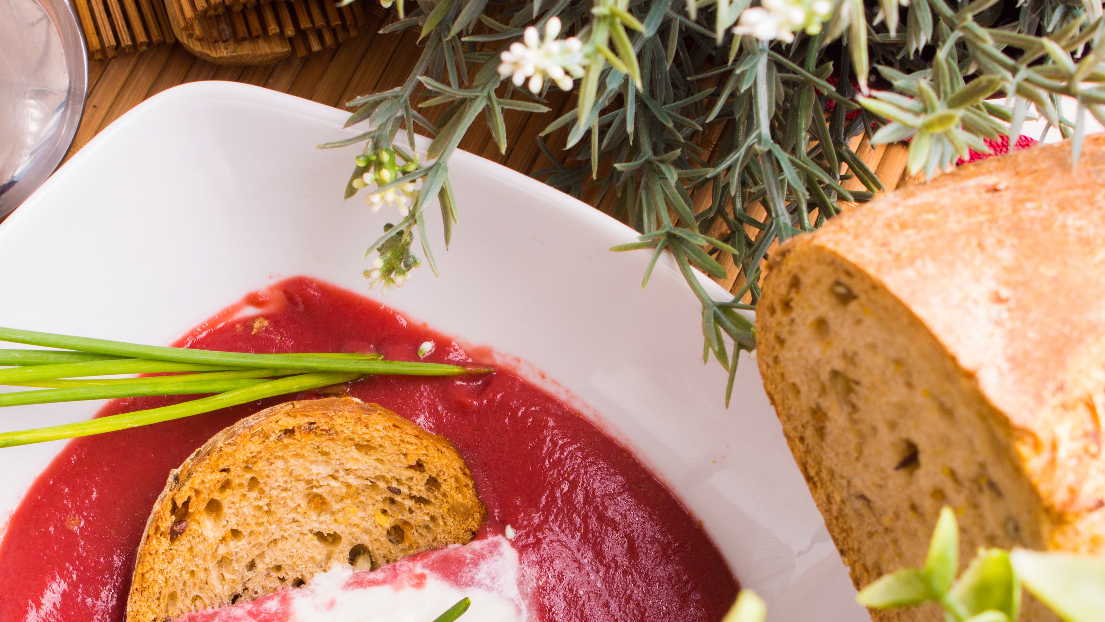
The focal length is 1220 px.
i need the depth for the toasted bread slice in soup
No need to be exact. about 0.23 m
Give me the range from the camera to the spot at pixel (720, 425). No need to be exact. about 0.22 m
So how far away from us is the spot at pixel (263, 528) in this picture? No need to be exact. about 0.23 m
